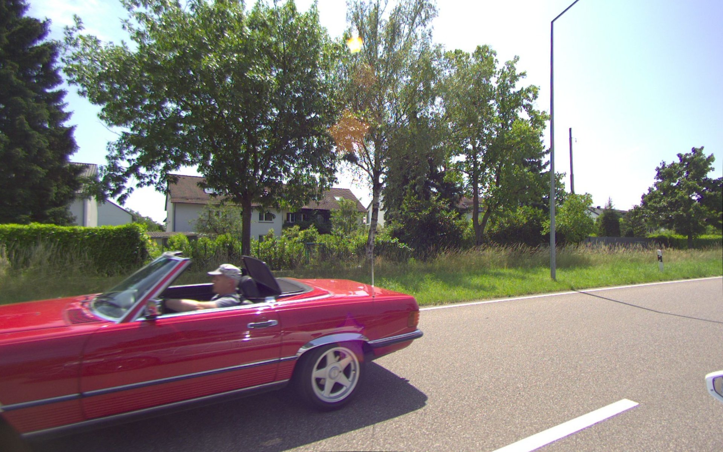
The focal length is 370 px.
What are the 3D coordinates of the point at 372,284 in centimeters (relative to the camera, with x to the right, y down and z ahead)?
(8, 52, 360)

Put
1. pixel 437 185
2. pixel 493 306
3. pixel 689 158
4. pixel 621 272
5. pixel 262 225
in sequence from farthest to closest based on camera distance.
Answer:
1. pixel 262 225
2. pixel 689 158
3. pixel 437 185
4. pixel 621 272
5. pixel 493 306

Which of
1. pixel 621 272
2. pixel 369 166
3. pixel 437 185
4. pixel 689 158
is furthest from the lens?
pixel 689 158

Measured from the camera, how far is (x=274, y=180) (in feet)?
52.9

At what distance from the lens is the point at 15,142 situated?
1791cm

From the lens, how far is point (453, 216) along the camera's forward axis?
2411 cm

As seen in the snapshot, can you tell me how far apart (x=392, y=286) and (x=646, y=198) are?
44173 millimetres

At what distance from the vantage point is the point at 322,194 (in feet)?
51.4

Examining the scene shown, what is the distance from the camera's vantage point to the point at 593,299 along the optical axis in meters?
8.71

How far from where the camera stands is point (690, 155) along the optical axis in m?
35.2

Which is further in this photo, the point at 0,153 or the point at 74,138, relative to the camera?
the point at 74,138

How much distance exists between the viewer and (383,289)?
11.7 ft

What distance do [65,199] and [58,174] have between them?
1.42 metres

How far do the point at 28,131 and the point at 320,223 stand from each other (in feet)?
107

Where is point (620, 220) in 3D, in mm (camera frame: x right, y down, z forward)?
(32427, -938, 46876)

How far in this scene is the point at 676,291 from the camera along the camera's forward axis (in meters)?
10.2

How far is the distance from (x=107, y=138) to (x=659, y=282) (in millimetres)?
18234

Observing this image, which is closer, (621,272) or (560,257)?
(621,272)

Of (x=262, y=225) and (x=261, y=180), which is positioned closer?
(x=261, y=180)

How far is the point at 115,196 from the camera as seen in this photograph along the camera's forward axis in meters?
11.8

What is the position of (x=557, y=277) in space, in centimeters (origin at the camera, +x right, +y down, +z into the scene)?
(603, 145, 1157)

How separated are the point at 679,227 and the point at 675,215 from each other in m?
1.56

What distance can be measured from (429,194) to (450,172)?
6.15 feet
